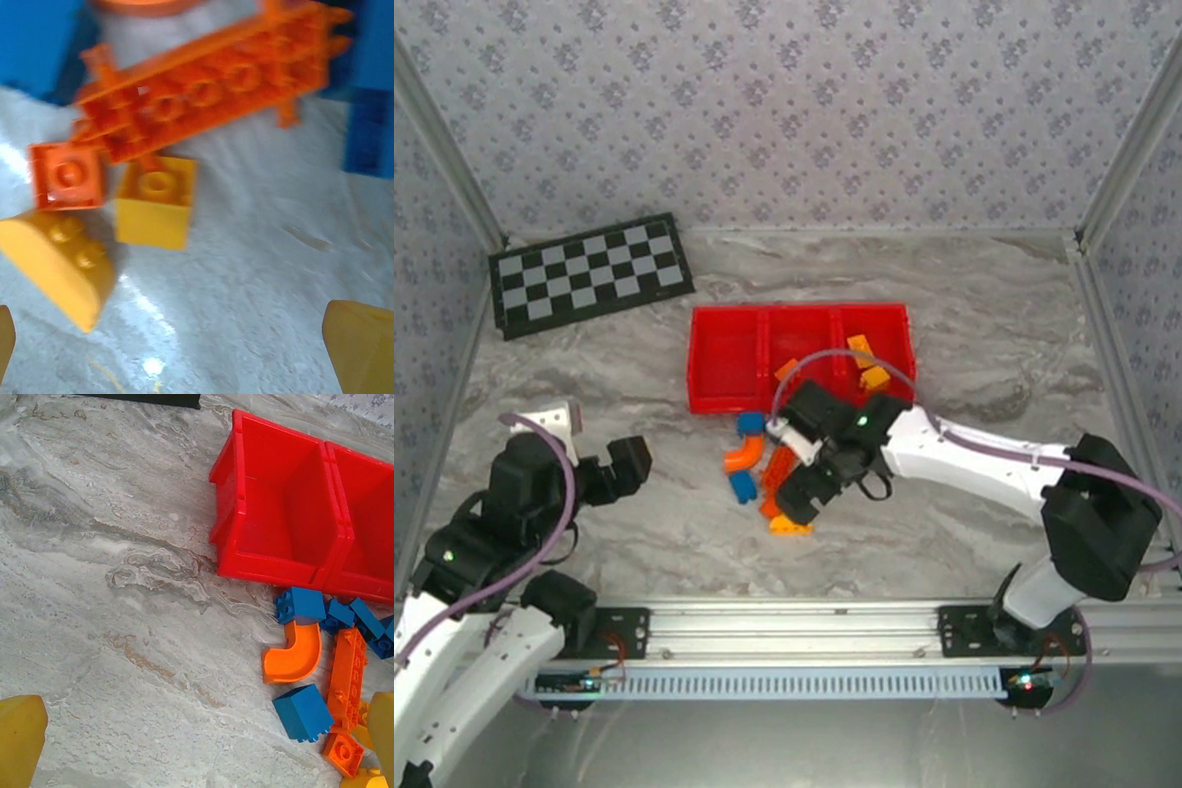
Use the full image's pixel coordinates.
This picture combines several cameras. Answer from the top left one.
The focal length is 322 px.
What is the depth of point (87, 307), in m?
0.138
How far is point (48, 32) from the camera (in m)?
0.122
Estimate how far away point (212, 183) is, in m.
0.157
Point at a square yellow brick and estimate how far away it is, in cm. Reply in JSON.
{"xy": [154, 199], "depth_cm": 13.3}
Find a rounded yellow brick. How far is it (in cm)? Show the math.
Pixel: (57, 263)
Edge pixels: (19, 215), (106, 299)
Size in pixels = sqrt((106 - 19)^2 + (299 - 215)^2) = 121 px
True size: about 5.3 cm
Depth = focal length * true size / size in pixels = 322 * 5.3 / 121 = 14.1 cm
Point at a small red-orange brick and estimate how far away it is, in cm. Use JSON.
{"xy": [67, 175], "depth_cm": 15.2}
